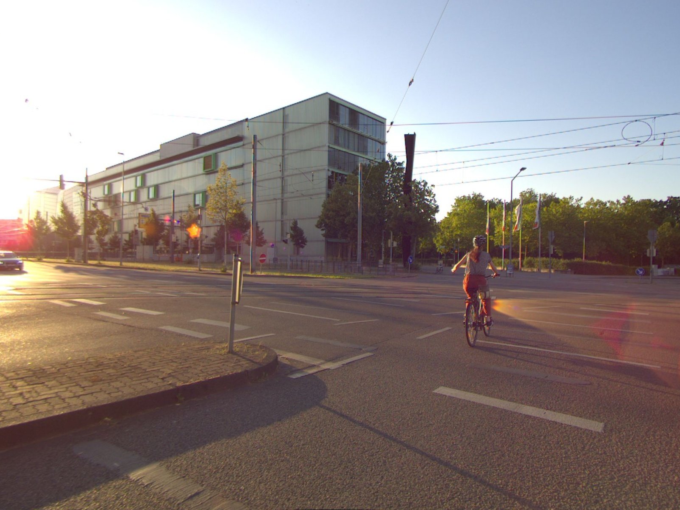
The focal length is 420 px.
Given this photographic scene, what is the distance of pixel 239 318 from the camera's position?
7.88 metres

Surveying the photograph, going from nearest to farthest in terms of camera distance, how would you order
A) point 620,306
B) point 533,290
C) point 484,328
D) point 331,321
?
1. point 484,328
2. point 331,321
3. point 620,306
4. point 533,290

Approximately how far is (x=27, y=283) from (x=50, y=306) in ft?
23.9

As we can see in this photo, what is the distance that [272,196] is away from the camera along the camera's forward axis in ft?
243

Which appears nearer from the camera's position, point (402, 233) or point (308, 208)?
point (402, 233)

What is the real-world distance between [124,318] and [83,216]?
140 ft

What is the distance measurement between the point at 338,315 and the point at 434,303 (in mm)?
3175

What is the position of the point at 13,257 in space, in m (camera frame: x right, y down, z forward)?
(-25.49, 0.19, 32.42)

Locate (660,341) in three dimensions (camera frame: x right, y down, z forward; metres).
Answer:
(4.92, 1.27, 6.47)

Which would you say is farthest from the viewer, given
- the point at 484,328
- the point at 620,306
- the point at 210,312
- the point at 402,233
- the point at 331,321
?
the point at 402,233

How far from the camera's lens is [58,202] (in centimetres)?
4974

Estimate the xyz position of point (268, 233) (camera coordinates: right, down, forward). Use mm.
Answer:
(-12762, -3794, 74720)

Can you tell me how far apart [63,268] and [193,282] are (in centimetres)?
1841

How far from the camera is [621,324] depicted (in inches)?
311

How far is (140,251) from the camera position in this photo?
6043 centimetres

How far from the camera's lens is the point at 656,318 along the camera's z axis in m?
8.57

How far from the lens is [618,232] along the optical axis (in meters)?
74.5

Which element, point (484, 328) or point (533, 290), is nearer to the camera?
point (484, 328)

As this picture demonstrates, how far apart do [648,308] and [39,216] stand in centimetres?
6925

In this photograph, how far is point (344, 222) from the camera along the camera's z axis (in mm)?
54607

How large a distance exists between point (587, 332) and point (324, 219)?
48128 mm

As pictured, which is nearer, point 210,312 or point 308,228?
point 210,312

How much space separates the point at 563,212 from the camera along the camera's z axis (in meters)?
71.0
